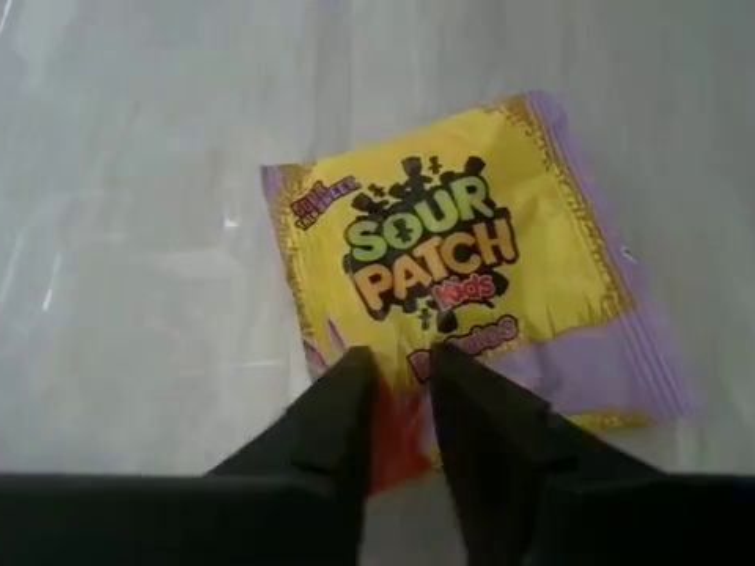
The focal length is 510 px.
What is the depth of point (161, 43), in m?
0.15
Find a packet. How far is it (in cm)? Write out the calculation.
Pixel: (447, 241)
Endpoints: (303, 339), (623, 248)
Span in pixels = sqrt((623 - 303)**2 + (339 - 248)**2) = 333 px
Physical span ~ 7.3 cm
Distance from the camera = focal length * physical span / span in pixels = 510 * 7.3 / 333 = 11.2 cm
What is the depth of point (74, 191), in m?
0.14
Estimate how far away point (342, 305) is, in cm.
10.9
